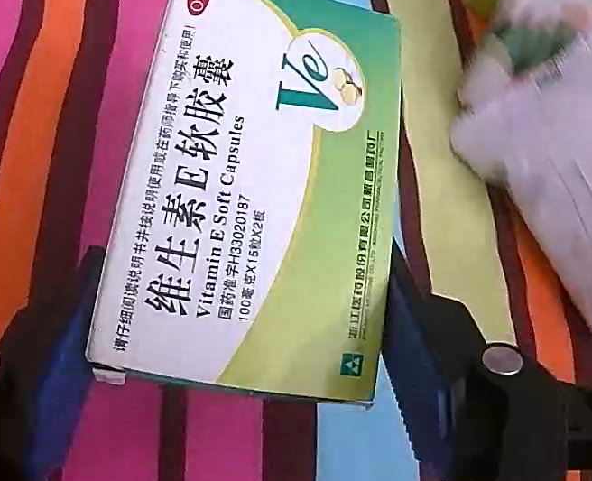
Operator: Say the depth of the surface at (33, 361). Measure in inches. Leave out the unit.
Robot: 3.1
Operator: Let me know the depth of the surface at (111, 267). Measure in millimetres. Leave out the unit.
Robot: 90
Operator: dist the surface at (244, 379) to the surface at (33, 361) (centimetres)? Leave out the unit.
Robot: 3.5
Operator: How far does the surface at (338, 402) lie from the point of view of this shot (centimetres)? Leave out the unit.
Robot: 10.0
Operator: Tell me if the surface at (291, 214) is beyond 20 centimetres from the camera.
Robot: no
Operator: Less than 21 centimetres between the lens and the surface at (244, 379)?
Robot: yes
